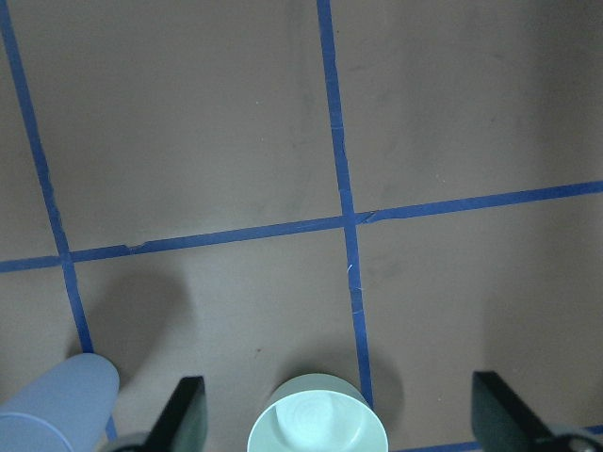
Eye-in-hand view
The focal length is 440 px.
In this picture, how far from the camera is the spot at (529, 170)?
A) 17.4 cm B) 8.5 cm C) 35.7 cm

C)

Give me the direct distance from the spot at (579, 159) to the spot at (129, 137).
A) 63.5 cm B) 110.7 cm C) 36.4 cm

C)

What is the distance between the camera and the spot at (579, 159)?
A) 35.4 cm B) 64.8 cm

A)

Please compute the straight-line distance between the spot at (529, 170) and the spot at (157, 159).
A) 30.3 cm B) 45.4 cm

A)

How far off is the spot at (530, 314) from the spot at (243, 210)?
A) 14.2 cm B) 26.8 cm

B)

